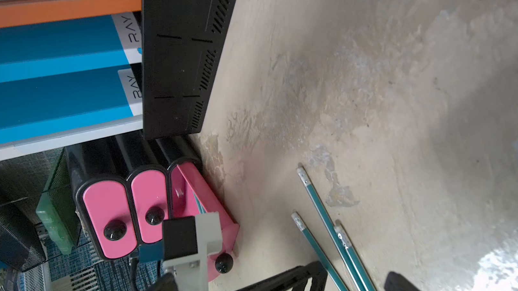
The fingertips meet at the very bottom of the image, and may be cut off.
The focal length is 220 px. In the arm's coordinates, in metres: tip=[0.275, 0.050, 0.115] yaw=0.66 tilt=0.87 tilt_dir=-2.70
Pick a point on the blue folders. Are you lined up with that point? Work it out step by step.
Blue folders: at (52, 87)
Going straight down, the gripper lands at: (389, 211)
Gap right in the picture ~ -0.339 m
Gap up in the picture ~ 0.082 m
Picture right, in the arm's axes = (cos(yaw), sin(yaw)) = (cos(0.66), sin(0.66)) = (0.790, 0.613)
Picture up, in the arm's axes = (-sin(yaw), cos(yaw)) = (-0.613, 0.790)
Move = gap right * picture right + gap up * picture up = -0.339 * (0.790, 0.613) + 0.082 * (-0.613, 0.790) = (-0.318, -0.143) m
Target = tip + move = (0.275, 0.050) + (-0.318, -0.143) = (-0.043, -0.093) m
Distance to move = sqrt((-0.318)**2 + (-0.143)**2) = 0.349 m
Lined up (within 0.02 m)? 0.349 >= 0.02, so no
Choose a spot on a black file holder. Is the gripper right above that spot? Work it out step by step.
Black file holder: at (183, 57)
Going straight down, the gripper lands at: (389, 211)
Gap right in the picture ~ -0.233 m
Gap up in the picture ~ 0.115 m
Picture right, in the arm's axes = (cos(yaw), sin(yaw)) = (cos(0.66), sin(0.66)) = (0.790, 0.613)
Picture up, in the arm's axes = (-sin(yaw), cos(yaw)) = (-0.613, 0.790)
Move = gap right * picture right + gap up * picture up = -0.233 * (0.790, 0.613) + 0.115 * (-0.613, 0.790) = (-0.255, -0.052) m
Target = tip + move = (0.275, 0.050) + (-0.255, -0.052) = (0.020, -0.002) m
Distance to move = sqrt((-0.255)**2 + (-0.052)**2) = 0.260 m
Lined up (within 0.02 m)? 0.260 >= 0.02, so no
